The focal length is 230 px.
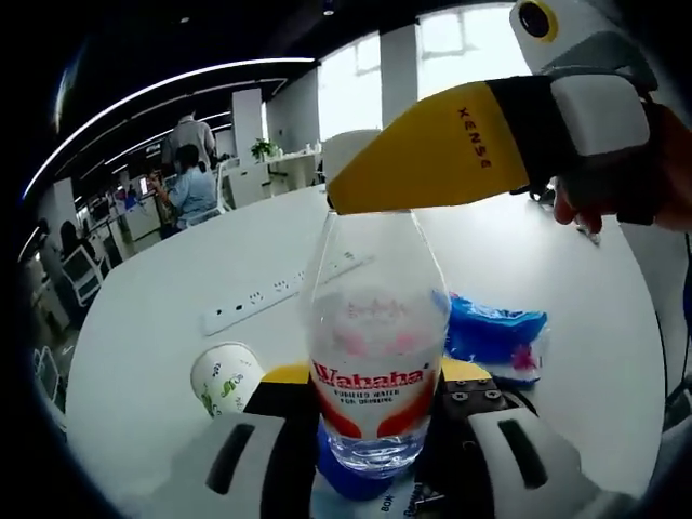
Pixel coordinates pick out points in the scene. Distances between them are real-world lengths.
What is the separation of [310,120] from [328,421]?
4983 millimetres

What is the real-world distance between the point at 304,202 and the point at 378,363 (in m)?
0.687

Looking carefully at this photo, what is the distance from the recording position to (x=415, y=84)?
204.6cm

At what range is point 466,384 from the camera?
78 millimetres

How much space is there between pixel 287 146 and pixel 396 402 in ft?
20.160

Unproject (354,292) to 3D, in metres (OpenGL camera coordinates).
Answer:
(-0.004, -0.008, -0.071)

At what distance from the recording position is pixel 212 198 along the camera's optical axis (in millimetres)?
1502

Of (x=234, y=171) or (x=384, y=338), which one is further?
(x=234, y=171)

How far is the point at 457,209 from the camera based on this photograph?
1.890ft

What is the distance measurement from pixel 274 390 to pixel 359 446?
0.159 feet

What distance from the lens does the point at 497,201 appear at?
652 millimetres

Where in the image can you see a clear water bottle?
(374,357)

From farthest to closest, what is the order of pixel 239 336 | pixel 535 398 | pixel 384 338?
pixel 239 336, pixel 535 398, pixel 384 338

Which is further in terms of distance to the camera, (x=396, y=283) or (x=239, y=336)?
(x=239, y=336)

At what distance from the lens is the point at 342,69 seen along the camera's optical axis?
278.3 centimetres

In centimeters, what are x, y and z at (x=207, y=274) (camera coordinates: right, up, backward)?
(-30.8, -1.5, -35.9)

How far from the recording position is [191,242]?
1.643ft

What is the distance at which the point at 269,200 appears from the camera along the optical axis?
76.2cm
